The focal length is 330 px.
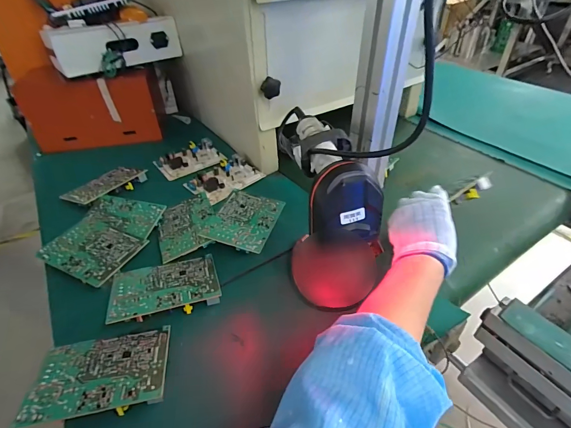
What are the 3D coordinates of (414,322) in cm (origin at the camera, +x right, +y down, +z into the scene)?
(12.9, 10.8, 33.1)

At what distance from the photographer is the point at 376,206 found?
32.8 centimetres

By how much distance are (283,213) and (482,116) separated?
62.5cm

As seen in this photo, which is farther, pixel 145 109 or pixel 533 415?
pixel 145 109

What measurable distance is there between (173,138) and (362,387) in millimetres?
765

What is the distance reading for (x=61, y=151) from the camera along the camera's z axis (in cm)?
79.3

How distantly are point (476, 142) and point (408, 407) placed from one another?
701mm

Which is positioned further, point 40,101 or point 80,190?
point 40,101

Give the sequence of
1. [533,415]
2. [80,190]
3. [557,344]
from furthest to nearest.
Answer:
[80,190]
[533,415]
[557,344]

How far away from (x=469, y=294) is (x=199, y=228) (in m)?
0.424

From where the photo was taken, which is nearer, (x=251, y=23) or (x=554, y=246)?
(x=251, y=23)

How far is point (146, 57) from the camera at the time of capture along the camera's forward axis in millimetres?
761

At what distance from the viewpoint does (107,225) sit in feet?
1.807

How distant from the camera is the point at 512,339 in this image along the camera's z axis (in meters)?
0.394

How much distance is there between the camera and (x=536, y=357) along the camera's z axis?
37.8cm

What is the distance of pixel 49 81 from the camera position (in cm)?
80.1

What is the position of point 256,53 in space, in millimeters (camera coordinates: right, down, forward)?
(-48, -267, 552)

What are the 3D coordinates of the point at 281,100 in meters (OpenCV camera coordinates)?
(-0.008, -0.211, 0.618)

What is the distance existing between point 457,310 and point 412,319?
0.135 meters

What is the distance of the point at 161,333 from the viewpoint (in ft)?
1.343

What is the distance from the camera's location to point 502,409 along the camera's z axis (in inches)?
17.92

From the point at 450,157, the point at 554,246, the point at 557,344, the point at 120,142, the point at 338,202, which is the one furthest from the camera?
the point at 554,246

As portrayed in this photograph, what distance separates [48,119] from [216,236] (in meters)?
0.577
